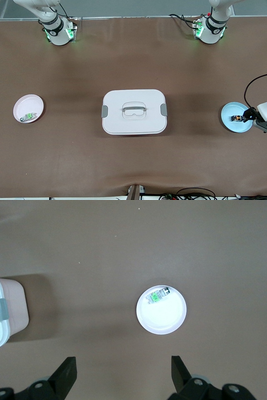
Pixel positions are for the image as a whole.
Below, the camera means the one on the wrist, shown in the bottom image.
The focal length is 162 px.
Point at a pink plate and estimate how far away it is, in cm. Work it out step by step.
Position in the image: (163, 318)
Endpoints: (136, 310), (186, 310)
Apparent size = 186 - 136 = 50 px
Physical size ≈ 18.6 cm
Distance from the camera = focal length * physical size / apparent size = 162 * 18.6 / 50 = 60.3 cm
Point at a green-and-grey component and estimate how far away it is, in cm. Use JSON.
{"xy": [157, 296], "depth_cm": 57.8}
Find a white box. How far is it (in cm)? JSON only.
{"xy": [11, 308], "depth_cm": 52.5}
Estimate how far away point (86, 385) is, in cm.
65.8
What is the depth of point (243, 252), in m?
0.580
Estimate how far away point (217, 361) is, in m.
0.628
